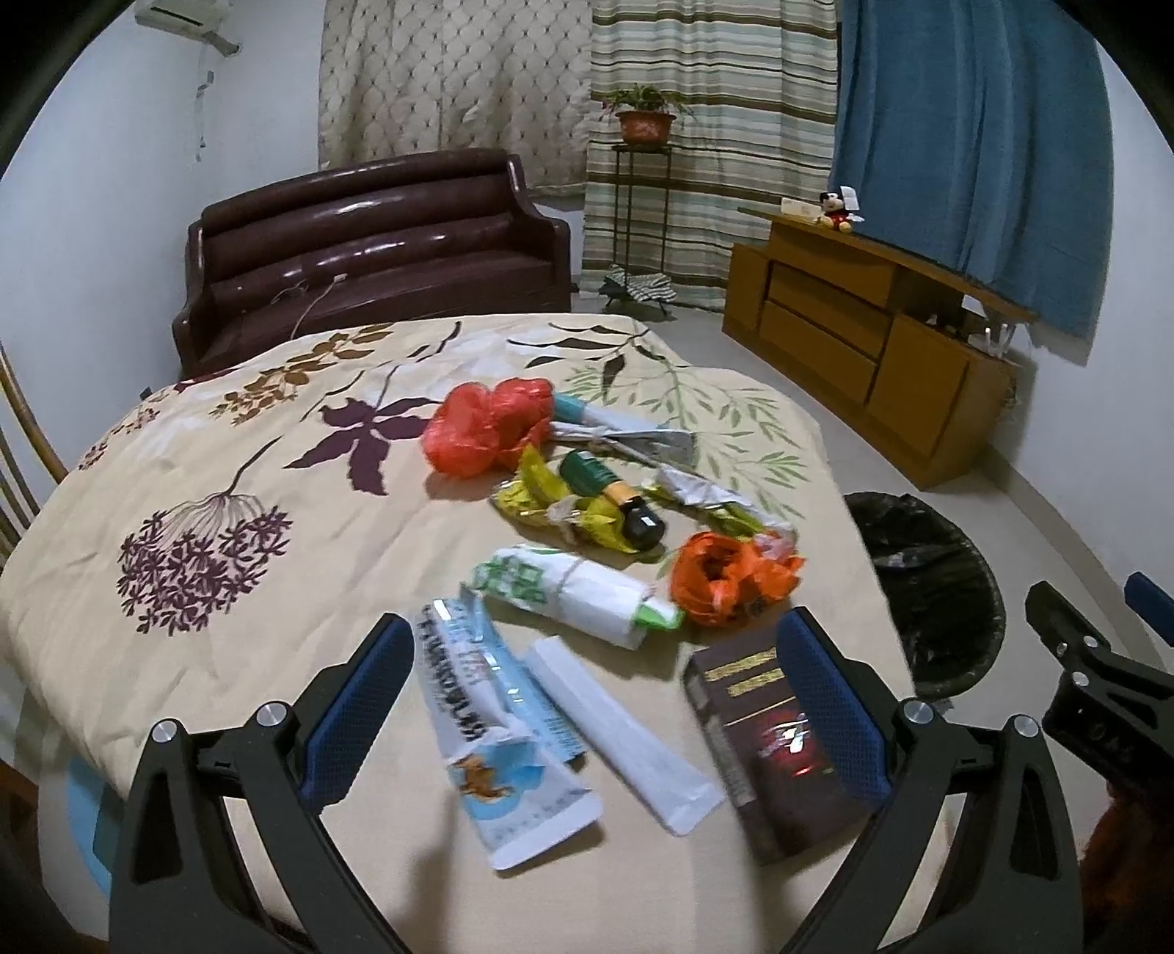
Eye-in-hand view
If one arm comes in from the left edge of the photo and another from the right, which arm is nearer to the wooden cabinet at x=866, y=331, left or right?
A) left B) right

B

If this photo were rotated 180 degrees, would the dark box at x=771, y=742 end up right of centre?
A) no B) yes

A

